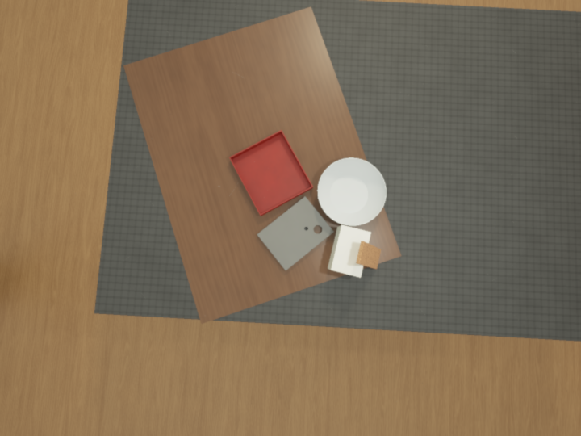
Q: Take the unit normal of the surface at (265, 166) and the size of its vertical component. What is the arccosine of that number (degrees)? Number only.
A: 0
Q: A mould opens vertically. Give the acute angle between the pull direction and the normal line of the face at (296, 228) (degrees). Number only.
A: 0
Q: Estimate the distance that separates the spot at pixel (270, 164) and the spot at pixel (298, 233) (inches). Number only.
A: 6.2
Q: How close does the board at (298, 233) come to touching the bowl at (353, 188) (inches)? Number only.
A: 0.7
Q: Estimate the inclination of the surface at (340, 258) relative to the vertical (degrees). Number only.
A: 90
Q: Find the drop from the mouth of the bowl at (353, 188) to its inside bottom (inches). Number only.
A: 1.4
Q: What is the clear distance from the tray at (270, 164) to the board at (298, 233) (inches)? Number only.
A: 0.3
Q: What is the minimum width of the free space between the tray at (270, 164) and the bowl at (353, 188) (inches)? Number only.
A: 0.6
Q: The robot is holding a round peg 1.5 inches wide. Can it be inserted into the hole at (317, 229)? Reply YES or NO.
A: NO
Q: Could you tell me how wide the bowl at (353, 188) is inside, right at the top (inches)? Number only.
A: 5.3
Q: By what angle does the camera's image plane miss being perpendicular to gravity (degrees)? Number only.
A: 6
